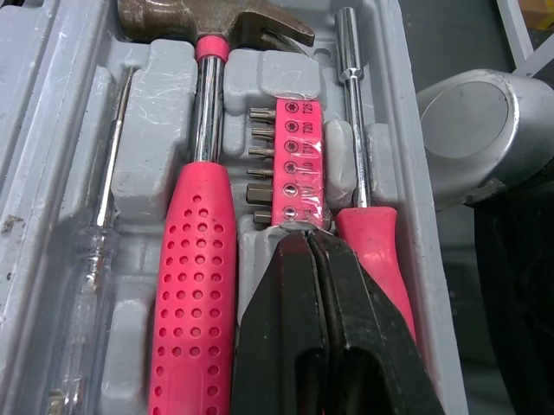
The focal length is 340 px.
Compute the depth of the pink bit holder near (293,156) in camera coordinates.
That's 10.9cm.
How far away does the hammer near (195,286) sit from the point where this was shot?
About 9.0cm from the camera.
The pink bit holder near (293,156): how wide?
That'd be about 1.6cm.
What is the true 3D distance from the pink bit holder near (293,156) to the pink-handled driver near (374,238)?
Around 3.6cm.
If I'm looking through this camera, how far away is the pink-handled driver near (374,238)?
Maybe 10.2cm.
